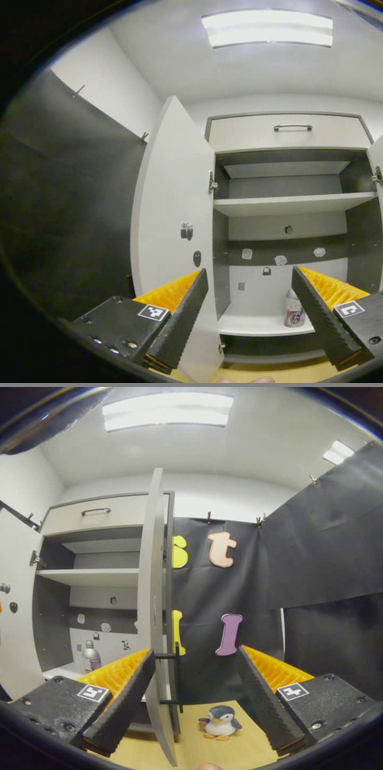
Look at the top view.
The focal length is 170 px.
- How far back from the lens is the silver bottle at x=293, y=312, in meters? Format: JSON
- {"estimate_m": 0.328}
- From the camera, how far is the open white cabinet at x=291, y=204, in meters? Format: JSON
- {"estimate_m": 0.391}
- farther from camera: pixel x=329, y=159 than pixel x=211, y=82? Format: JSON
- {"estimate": false}
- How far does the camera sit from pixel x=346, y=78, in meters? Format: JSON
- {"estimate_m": 0.845}
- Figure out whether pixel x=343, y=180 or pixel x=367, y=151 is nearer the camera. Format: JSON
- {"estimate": "pixel x=367, y=151"}
